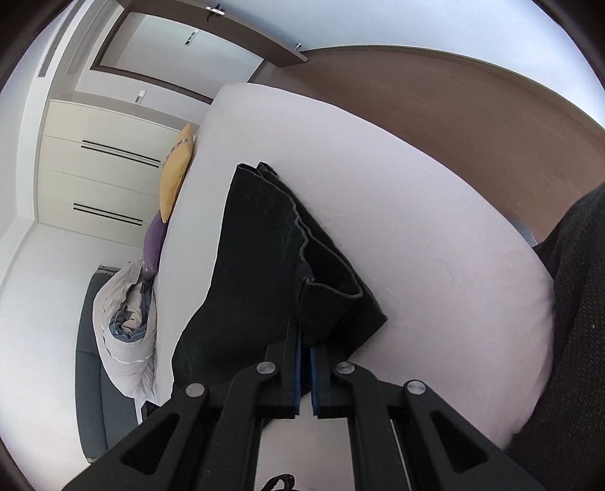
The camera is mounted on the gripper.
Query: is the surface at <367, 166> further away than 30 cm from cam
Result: nope
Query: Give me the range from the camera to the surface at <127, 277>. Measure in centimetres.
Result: Somewhere near 109.3 cm.
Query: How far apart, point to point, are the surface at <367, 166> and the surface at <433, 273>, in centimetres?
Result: Straight line: 9.6 cm.
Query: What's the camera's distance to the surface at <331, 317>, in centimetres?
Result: That's 10.6 cm.
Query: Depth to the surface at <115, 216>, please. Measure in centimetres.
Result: Estimated at 198.3 cm.
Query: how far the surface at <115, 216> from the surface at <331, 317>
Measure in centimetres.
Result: Straight line: 289.6 cm.
